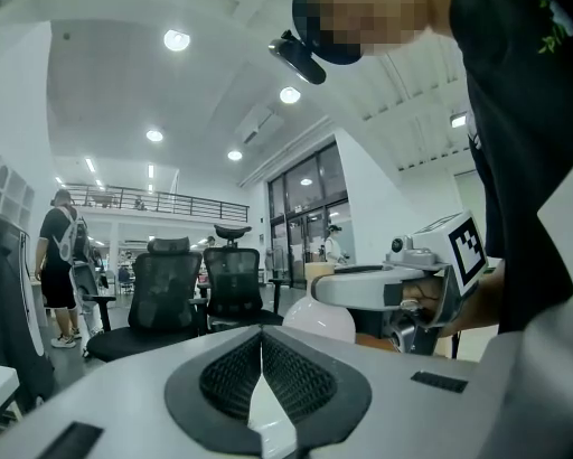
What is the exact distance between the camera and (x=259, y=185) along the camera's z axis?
7.041 meters

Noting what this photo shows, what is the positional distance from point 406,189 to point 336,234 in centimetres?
184.9

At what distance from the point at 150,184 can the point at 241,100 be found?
4982 mm

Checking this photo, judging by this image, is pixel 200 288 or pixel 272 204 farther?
pixel 272 204

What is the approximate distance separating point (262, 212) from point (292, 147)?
270.9cm

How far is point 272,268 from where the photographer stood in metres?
6.185

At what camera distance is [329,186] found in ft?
16.733

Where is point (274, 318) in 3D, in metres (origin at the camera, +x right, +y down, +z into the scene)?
(-0.073, 0.648, 1.133)

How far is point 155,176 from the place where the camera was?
567.5cm

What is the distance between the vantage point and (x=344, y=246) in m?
4.618

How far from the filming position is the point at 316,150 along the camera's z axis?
208.14 inches

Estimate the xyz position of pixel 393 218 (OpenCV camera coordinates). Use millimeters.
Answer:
(2338, -266, 3511)

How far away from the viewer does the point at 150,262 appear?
1.000 metres

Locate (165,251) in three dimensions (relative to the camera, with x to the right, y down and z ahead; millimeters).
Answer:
(-939, 155, 1105)

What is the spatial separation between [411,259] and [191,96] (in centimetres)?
562.4

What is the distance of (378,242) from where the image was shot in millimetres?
3676

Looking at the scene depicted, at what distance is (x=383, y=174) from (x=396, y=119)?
188.7 cm

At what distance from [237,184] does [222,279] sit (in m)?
6.748

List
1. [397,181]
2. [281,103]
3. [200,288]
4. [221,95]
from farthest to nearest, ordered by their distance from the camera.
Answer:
1. [281,103]
2. [221,95]
3. [397,181]
4. [200,288]

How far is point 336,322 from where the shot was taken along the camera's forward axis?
0.151 metres

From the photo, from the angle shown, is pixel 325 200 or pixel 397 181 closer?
pixel 397 181

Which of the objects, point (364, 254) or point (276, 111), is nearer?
point (364, 254)

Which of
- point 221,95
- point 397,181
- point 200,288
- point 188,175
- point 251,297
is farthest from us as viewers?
point 188,175
